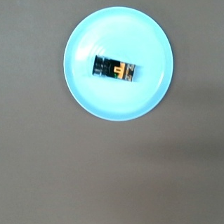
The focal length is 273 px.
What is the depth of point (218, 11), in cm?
44.9
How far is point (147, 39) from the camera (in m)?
0.456
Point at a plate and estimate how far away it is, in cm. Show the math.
Location: (106, 102)
Edge pixels: (79, 24), (158, 103)
Size in the image = sqrt((158 - 79)**2 + (103 - 24)**2) = 112 px
True size ~ 18.7 cm
Distance from the camera = focal length * true size / size in the image = 273 * 18.7 / 112 = 45.6 cm
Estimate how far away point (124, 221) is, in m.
0.561
